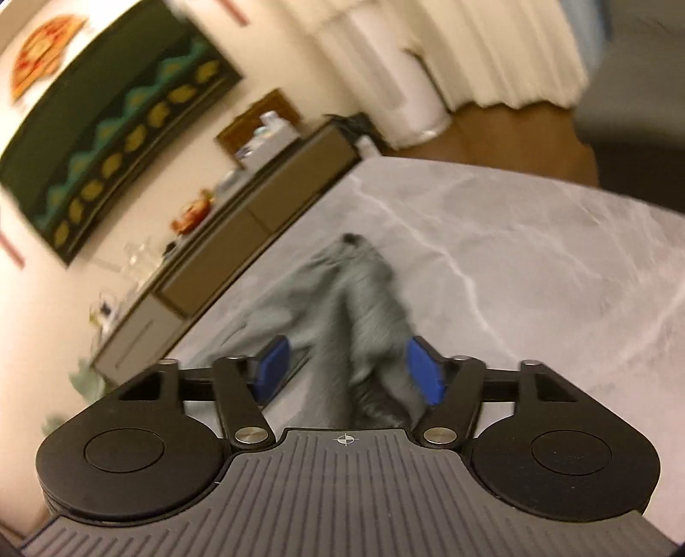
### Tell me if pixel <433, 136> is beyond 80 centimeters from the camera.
Yes.

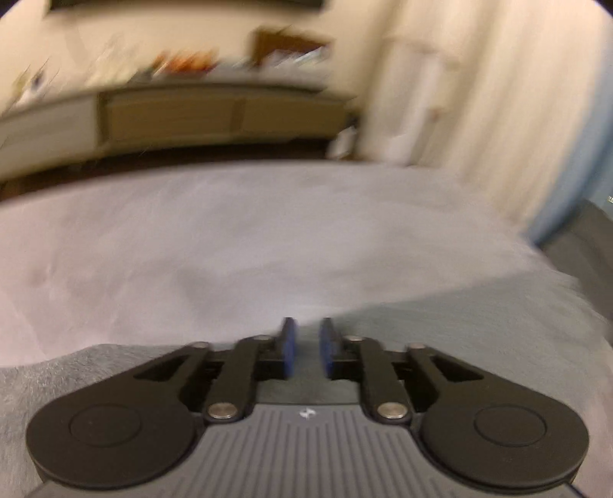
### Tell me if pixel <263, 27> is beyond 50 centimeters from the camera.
Yes.

